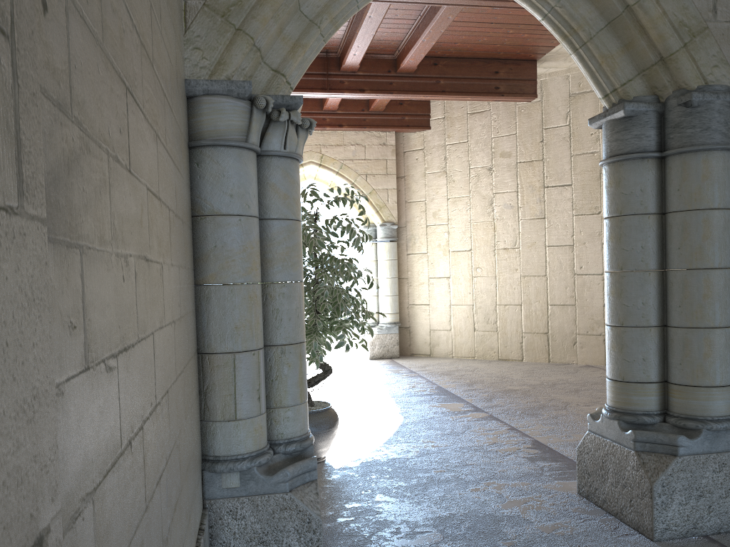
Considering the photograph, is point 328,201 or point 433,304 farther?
point 433,304

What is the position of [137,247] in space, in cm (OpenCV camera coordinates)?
(-38, -9, 105)

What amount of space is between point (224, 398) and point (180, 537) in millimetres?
700

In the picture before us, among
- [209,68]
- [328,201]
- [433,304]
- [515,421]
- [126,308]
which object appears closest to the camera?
[126,308]

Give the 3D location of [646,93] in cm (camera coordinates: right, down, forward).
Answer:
(115, -86, 258)

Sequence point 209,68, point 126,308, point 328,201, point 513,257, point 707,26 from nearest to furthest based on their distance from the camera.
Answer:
point 126,308 < point 209,68 < point 707,26 < point 328,201 < point 513,257

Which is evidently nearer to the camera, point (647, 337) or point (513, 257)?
point (647, 337)

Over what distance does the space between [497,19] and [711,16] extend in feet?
11.5

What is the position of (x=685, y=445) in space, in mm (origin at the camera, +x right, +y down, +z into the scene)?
(1250, 557, 2463)

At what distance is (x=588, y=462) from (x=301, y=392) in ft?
4.67

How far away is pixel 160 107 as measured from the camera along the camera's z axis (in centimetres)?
143

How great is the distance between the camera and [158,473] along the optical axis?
1182 millimetres

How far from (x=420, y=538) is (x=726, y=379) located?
1362 millimetres

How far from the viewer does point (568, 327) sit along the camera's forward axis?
724 centimetres

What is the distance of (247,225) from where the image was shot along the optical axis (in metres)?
2.16

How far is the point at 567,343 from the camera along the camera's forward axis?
23.8ft

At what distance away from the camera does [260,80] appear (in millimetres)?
2304

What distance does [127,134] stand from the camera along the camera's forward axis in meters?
1.00

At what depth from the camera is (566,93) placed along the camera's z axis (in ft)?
23.4

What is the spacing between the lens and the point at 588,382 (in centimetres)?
599

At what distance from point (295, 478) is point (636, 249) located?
1645mm

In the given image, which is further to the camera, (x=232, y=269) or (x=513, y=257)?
(x=513, y=257)

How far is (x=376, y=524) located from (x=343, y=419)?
2.07 meters
